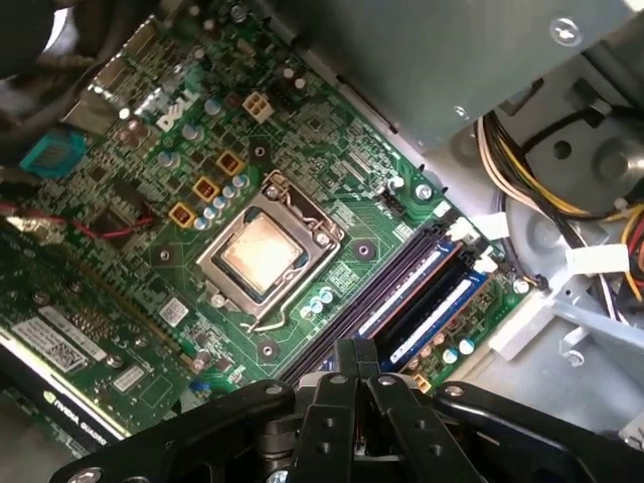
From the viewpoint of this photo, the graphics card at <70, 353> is 15 centimetres away.
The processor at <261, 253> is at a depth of 21 centimetres.
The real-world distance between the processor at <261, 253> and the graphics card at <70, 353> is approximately 9 centimetres.
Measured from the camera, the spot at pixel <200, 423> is 9 centimetres away.
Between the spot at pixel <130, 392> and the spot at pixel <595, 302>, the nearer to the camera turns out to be the spot at pixel <130, 392>.
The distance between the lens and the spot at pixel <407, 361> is 19 centimetres.
